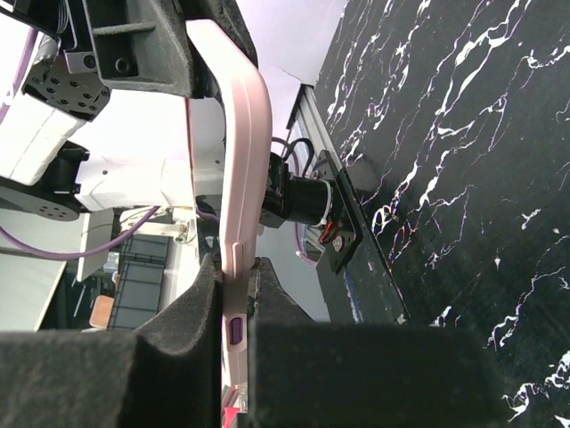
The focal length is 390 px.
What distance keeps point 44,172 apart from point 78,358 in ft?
1.656

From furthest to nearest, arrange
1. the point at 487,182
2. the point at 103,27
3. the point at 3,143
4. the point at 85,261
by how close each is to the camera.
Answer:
the point at 85,261 → the point at 3,143 → the point at 487,182 → the point at 103,27

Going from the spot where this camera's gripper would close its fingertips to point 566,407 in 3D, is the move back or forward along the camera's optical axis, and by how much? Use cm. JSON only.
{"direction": "forward", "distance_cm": 5.7}

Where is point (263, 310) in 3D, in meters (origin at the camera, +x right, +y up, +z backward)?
(-0.005, -0.022, -0.089)

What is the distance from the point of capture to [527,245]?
0.244 m

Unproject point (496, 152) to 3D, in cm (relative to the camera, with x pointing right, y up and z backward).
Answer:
(14.8, 4.3, -28.0)

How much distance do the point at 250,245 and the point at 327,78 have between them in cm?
58.3

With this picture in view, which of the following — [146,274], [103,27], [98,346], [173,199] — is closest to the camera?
[98,346]

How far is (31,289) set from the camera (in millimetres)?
2715

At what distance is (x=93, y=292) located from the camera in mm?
2830

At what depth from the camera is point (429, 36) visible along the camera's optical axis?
0.382 m

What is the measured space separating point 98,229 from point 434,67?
0.958 metres

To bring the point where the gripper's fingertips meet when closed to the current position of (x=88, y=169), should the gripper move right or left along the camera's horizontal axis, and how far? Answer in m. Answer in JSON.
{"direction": "left", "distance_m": 0.232}

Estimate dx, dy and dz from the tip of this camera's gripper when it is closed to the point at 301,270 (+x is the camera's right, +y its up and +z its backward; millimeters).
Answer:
(41, -69, -454)

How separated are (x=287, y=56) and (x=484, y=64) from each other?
0.461m

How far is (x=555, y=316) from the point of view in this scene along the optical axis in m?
0.220

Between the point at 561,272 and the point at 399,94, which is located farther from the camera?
the point at 399,94

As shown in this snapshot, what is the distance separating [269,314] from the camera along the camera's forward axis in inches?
3.41

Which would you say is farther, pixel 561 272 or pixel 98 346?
pixel 561 272

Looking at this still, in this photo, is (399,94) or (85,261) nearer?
(399,94)

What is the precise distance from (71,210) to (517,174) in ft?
1.533

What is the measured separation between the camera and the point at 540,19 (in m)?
0.265

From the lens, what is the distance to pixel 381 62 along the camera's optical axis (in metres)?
0.469

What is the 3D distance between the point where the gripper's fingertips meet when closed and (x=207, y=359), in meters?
0.087

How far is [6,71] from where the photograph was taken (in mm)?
636

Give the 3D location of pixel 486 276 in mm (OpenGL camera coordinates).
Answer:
(136, -43, -268)

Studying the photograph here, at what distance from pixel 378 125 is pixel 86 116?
1.002 ft
